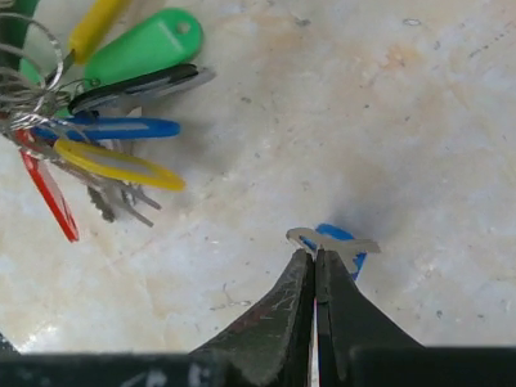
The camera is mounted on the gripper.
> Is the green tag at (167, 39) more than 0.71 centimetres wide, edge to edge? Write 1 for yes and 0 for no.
1
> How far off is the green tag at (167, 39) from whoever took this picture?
approximately 19.5 centimetres
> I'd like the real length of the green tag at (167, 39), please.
approximately 4.8 centimetres
